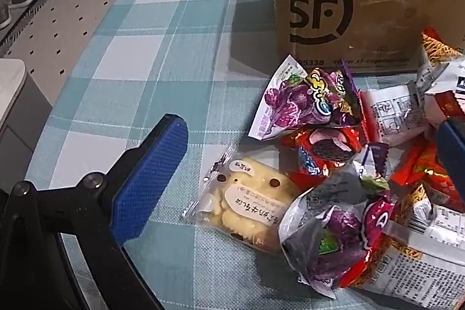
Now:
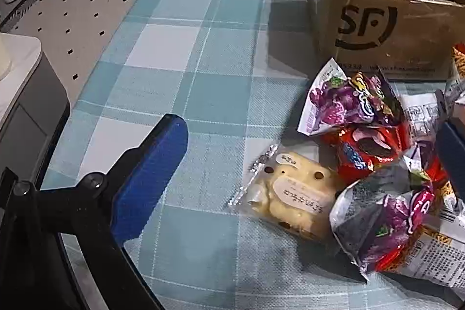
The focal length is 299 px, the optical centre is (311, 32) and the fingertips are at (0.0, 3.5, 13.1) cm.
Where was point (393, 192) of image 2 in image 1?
[345, 202]
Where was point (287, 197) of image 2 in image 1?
[240, 207]
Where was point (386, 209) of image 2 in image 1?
[329, 222]
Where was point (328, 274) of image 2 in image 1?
[288, 290]
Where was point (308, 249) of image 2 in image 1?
[266, 262]
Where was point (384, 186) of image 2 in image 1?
[339, 195]
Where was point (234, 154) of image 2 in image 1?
[191, 163]
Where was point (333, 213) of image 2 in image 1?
[283, 225]
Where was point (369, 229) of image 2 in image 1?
[311, 246]
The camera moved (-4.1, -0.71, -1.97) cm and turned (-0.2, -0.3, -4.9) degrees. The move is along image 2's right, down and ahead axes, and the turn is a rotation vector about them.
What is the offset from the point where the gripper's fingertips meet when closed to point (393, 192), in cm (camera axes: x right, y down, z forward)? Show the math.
Same point in image 1: (345, 202)
Lens distortion: too large to triangulate
Estimated depth ≈ 16.7 cm
Right of the camera ≈ 5.3 cm
Down from the camera ≈ 10.3 cm
From the fingertips = (right, down, depth) - fingertips = (5.3, 10.3, 16.7) - (0.0, 3.5, 13.1) = (5.3, 6.8, 3.6) cm
If I closed now, would that point be between the fingertips? no
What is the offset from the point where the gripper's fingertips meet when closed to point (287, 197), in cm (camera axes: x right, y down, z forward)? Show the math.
Same point in image 1: (240, 207)
Lens distortion: too large to triangulate
Estimated depth ≈ 19.7 cm
Right of the camera ≈ -1.7 cm
Down from the camera ≈ 12.2 cm
From the fingertips = (right, down, depth) - fingertips = (-1.7, 12.2, 19.7) - (0.0, 3.5, 13.1) = (-1.7, 8.7, 6.6) cm
If I closed now, would that point be between the fingertips? no
